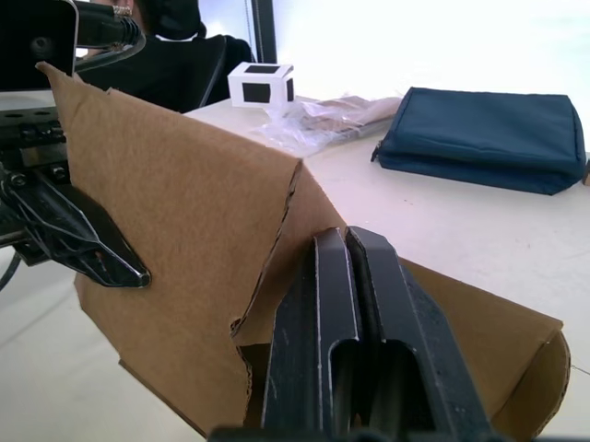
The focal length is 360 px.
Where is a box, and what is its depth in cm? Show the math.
Pixel: (259, 85)
Edges: (230, 84), (292, 84)
Size in the image = 292 - 230 = 62 px
Actual size: about 13.1 cm
Depth = focal length * actual size / size in the image = 360 * 13.1 / 62 = 76.1 cm
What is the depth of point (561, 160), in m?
0.402
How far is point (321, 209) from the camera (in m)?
0.089
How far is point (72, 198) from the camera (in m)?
0.121
